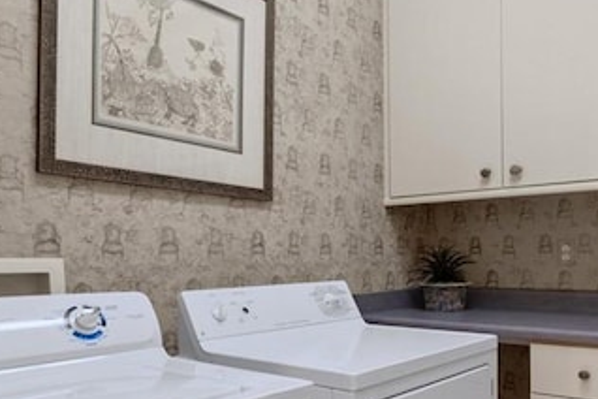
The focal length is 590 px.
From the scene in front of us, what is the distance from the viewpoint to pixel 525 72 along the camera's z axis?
217 cm

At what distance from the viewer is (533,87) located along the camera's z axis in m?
2.15

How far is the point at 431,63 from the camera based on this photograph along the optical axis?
2482mm

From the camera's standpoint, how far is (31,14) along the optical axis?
1.60 metres

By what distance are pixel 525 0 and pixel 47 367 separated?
1.97 m

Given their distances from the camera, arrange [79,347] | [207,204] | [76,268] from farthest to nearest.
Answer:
[207,204]
[76,268]
[79,347]

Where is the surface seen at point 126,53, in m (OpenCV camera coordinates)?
(-0.46, -0.40, 1.76)

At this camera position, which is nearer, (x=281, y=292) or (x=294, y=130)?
(x=281, y=292)

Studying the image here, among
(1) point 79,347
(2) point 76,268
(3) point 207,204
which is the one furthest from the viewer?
(3) point 207,204

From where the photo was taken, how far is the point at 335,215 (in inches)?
92.8

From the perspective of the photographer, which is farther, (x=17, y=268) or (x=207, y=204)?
(x=207, y=204)

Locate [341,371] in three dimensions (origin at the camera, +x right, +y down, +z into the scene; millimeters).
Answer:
(92, 366, 1223)

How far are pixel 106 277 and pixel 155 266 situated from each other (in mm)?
151

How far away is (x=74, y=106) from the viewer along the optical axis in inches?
65.2

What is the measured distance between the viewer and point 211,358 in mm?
1530

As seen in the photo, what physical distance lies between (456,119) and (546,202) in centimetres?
54

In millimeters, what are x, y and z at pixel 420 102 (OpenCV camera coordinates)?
(524, -406, 2508)

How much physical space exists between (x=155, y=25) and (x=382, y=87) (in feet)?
3.71

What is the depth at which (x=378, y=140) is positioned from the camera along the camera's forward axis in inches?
103

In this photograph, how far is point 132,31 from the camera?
1777 millimetres

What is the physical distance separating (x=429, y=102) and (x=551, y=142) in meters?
0.57

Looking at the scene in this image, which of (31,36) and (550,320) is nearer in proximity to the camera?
(31,36)

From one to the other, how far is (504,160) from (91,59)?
144cm
